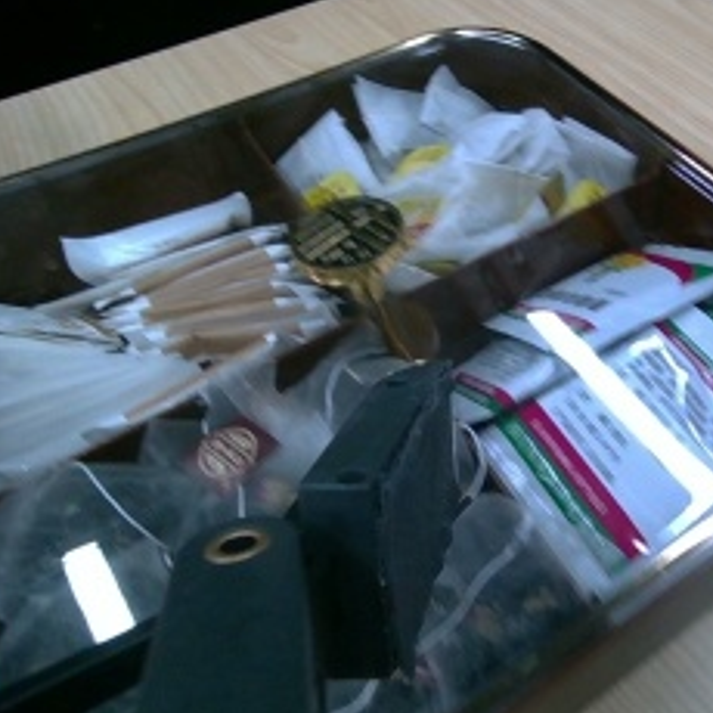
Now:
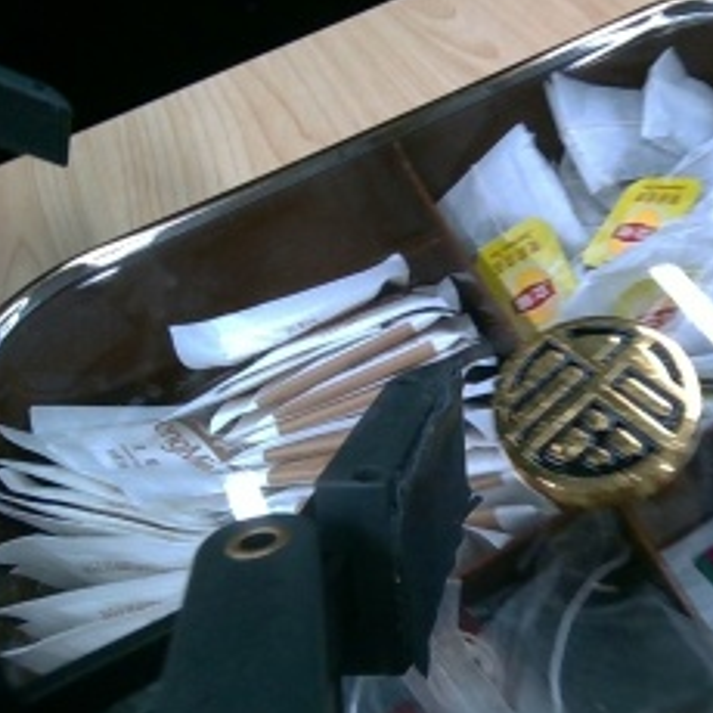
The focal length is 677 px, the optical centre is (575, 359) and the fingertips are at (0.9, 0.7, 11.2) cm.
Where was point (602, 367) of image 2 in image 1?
[357, 219]
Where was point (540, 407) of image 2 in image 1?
[319, 238]
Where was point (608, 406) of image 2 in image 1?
[357, 237]
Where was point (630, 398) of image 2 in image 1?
[371, 232]
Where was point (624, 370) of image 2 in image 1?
[369, 221]
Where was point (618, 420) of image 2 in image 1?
[363, 241]
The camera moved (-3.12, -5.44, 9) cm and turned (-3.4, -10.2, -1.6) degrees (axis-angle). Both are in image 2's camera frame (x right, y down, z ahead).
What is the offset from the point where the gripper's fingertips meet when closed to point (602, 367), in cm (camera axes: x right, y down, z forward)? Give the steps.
Match in image 1: (357, 219)
Lens distortion: small
Without the rotation = (357, 219) rotated by (3.4, 10.2, 1.6) degrees = (486, 179)
Disparity in y = 179 - 367 = -188 px
Pixels from centre = 179 - 359 = -180 px
Depth = (focal length × move down - pixels from centre × move ahead) / disparity = (677 × (-5.44) - (-180) × 9) / (-188) = (-3682.88 - (-1620)) / (-188) = -2062.88 / (-188) = 11.0 cm
Right of the camera = (x - centre x) × depth / focal length = (602 - 575) × 11.0 / 677 = 0.4 cm
Down from the camera = (y - centre y) × depth / focal length = (367 - 359) × 11.0 / 677 = 0.1 cm
From the fingertips = (right, down, depth) - fingertips = (0.4, 0.1, 11.0) - (0.9, 0.7, 11.2) = (-0.5, -0.6, -0.2) cm
If I closed now, would that point be between the fingertips? yes
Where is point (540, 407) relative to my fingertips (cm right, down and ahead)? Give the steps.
Match in image 1: (319, 238)
Lens distortion: small
Without the rotation = (319, 238) rotated by (3.4, 10.2, 1.6) degrees = (451, 198)
Disparity in y = 198 - 407 = -209 px
Pixels from centre = 198 - 359 = -161 px
Depth = (focal length × move down - pixels from centre × move ahead) / disparity = (677 × (-5.44) - (-161) × 9) / (-209) = (-3682.88 - (-1449)) / (-209) = -2233.88 / (-209) = 10.7 cm
Right of the camera = (x - centre x) × depth / focal length = (540 - 575) × 10.7 / 677 = -0.6 cm
Down from the camera = (y - centre y) × depth / focal length = (407 - 359) × 10.7 / 677 = 0.8 cm
From the fingertips = (right, down, depth) - fingertips = (-0.6, 0.8, 10.7) - (0.9, 0.7, 11.2) = (-1.5, 0.1, -0.5) cm
If I closed now, would that point be between the fingertips? yes
